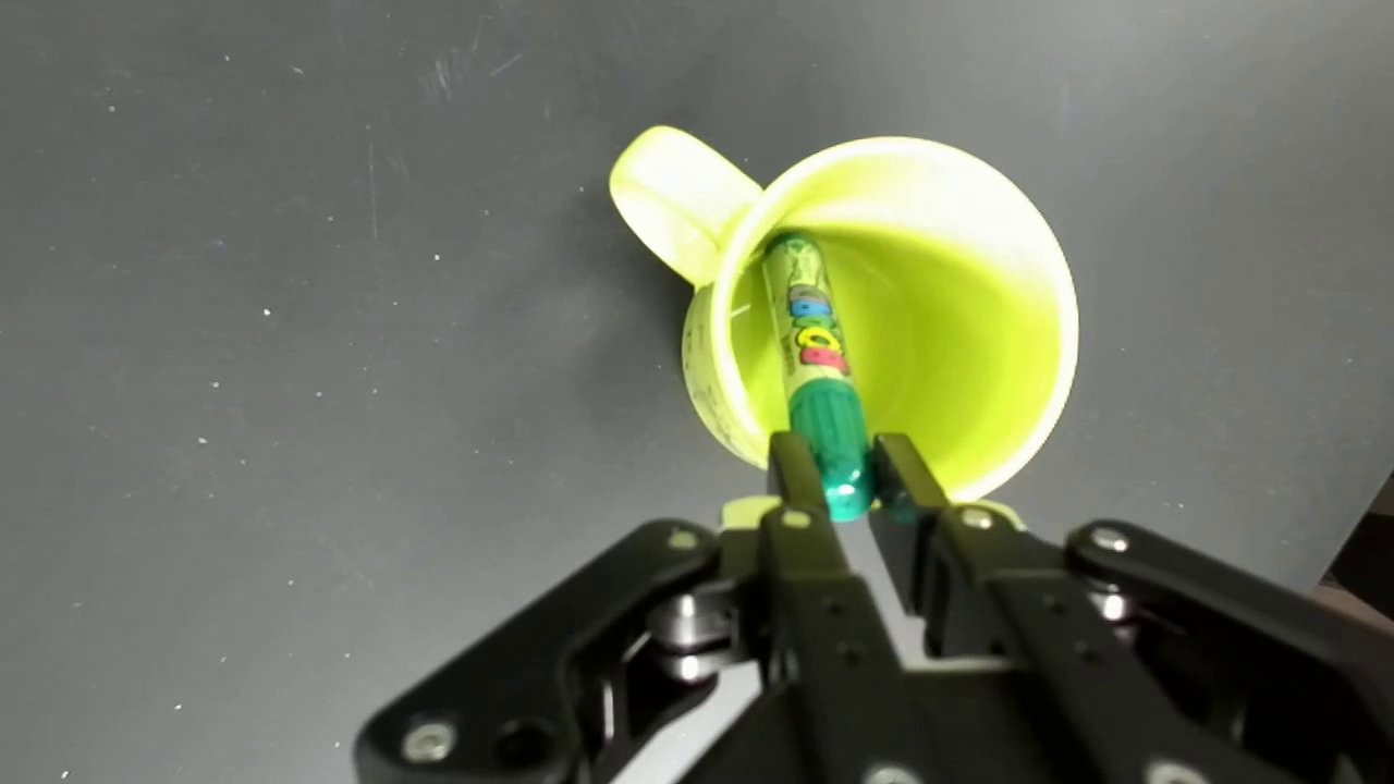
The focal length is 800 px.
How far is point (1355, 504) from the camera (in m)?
0.30
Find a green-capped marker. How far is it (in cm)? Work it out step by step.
Location: (824, 404)
Opposite edges: (784, 385), (850, 369)
Apparent size = sqrt((850 - 784)^2 + (385 - 369)^2) = 68 px
Actual size: about 1.6 cm
Distance from the camera = focal length * actual size / apparent size = 800 * 1.6 / 68 = 18.8 cm
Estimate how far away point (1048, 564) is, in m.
0.12
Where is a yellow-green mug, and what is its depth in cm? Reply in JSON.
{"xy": [941, 248], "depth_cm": 22.4}
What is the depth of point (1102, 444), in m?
0.29
